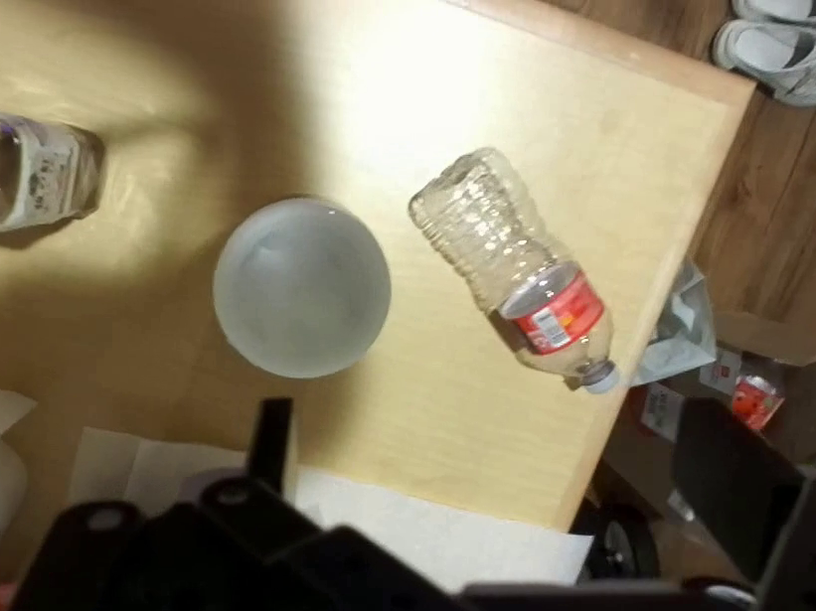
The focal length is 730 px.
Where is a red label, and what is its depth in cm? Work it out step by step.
Position in the image: (561, 321)
Edge pixels: (530, 342), (596, 293)
Size in pixels = sqrt((596 - 530)^2 + (342 - 293)^2) = 82 px
Real size: about 6.0 cm
Depth = focal length * real size / size in pixels = 730 * 6.0 / 82 = 53.4 cm
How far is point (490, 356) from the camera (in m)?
0.582
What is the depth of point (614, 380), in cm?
58.0
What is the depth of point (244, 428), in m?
0.580
